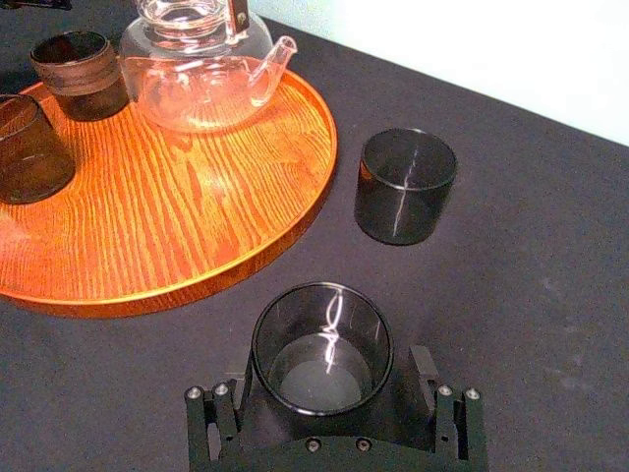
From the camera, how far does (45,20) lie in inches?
21.58

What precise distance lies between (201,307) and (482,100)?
35.3 cm

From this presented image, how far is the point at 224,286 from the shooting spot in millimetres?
260

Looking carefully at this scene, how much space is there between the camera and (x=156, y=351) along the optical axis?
9.26 inches

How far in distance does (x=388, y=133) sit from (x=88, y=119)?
0.296 meters

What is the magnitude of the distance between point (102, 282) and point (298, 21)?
1.440 ft

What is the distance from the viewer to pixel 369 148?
27.6cm

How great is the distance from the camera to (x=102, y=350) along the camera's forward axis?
23.6 cm

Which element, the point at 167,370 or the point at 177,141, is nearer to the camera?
the point at 167,370

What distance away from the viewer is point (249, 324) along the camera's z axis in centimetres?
24.7

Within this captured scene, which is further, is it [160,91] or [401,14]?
[401,14]

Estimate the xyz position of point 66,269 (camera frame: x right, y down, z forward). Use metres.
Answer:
(-0.175, 0.019, 0.269)

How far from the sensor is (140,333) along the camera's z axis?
0.797ft

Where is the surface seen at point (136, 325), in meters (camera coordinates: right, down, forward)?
(-0.116, 0.054, 0.246)

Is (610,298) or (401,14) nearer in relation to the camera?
(610,298)

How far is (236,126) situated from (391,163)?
0.501 ft

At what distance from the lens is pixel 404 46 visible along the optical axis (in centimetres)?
45.4
